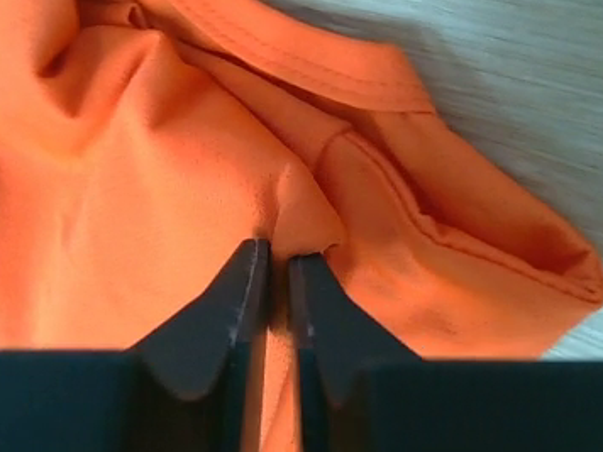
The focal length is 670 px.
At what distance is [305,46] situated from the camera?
151 millimetres

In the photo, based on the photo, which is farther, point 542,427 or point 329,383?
point 329,383

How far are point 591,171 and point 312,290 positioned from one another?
2.60 inches

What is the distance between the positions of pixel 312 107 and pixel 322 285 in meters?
0.057

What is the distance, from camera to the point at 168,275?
17.1 cm

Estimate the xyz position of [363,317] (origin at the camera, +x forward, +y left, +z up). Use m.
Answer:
(0.097, -0.009, -0.013)

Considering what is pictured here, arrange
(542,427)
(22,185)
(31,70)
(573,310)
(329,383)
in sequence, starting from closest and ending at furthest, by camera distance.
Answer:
(542,427) → (329,383) → (573,310) → (31,70) → (22,185)

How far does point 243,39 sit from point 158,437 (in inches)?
4.99

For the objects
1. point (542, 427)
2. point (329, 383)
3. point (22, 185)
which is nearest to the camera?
point (542, 427)

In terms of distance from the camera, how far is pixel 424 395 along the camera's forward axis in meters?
0.035

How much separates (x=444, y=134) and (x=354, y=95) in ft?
0.071

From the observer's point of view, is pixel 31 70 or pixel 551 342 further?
pixel 31 70

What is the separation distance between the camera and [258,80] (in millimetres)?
159

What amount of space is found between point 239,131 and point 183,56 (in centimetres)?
3.2

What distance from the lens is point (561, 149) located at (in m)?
0.136

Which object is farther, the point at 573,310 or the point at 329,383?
the point at 573,310

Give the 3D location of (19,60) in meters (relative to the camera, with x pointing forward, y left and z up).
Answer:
(0.168, 0.074, 0.043)

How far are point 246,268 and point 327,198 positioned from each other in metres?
0.037

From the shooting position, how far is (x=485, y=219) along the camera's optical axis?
14.4 cm

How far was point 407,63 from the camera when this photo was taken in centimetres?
14.3

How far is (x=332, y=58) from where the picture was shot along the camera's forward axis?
0.487 feet

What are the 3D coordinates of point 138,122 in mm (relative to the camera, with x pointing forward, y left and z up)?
(155, 39, 25)

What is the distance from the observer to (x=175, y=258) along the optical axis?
0.166 m
